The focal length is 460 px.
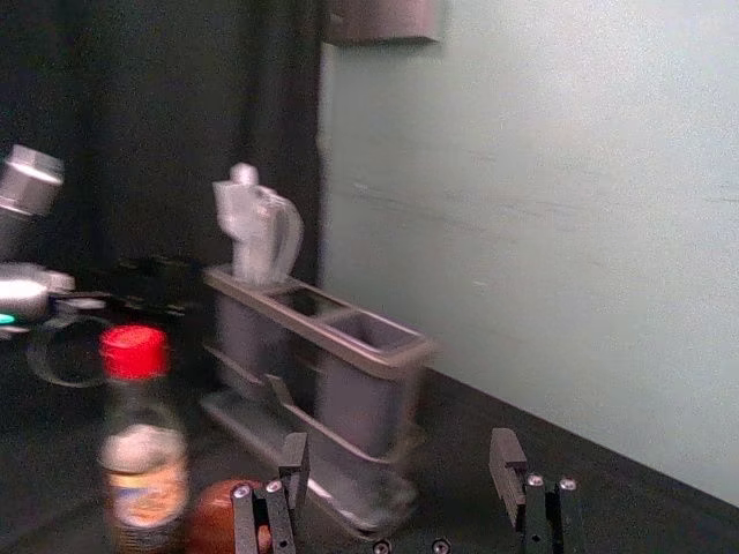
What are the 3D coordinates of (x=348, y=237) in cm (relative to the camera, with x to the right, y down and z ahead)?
(-4.9, -9.8, 109.1)

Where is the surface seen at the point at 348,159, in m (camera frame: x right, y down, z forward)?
(-0.047, -0.271, 1.042)

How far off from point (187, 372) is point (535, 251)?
0.607m

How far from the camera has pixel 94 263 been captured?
892 millimetres

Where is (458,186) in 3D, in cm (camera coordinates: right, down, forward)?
(17.6, -17.8, 88.4)

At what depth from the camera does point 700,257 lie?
2.188 feet

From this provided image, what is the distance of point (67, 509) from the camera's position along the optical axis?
0.355 m

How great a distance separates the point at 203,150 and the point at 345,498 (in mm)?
799

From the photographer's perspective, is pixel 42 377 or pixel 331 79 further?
pixel 331 79

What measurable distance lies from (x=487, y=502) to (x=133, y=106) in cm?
87.0

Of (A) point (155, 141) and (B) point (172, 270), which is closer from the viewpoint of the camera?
(B) point (172, 270)

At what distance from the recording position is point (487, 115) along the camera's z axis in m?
0.820

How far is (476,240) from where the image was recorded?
2.903 feet

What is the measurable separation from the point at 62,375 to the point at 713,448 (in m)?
0.924

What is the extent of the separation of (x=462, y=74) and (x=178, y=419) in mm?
736

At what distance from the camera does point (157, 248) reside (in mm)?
963

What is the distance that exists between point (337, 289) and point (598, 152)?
2.153 feet

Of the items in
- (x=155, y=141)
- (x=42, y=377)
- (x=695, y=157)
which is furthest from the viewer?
(x=155, y=141)

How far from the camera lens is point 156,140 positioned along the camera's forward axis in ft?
2.904

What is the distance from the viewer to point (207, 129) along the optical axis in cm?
93.4

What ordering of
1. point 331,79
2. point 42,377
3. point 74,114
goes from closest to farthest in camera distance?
point 42,377
point 74,114
point 331,79

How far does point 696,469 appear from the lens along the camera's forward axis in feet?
2.390

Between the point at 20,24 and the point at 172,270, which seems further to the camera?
the point at 20,24
